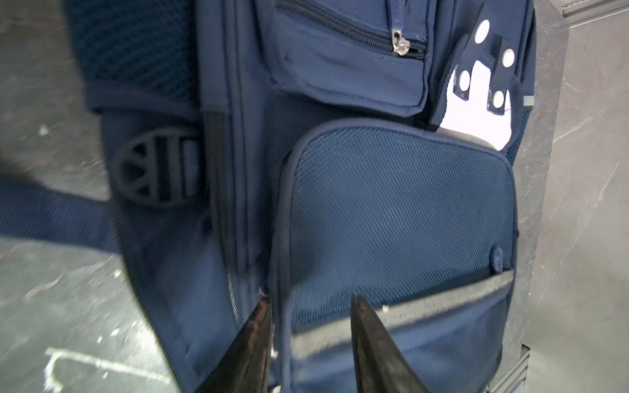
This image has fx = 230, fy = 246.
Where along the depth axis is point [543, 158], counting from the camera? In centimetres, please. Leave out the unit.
47.3

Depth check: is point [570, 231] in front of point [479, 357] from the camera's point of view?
No

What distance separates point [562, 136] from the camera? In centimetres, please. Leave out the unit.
49.6

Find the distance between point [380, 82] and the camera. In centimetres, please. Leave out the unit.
13.2

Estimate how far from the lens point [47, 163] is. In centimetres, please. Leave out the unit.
11.2

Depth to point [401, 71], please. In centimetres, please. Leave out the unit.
14.2

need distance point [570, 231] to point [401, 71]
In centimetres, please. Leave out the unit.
64.9

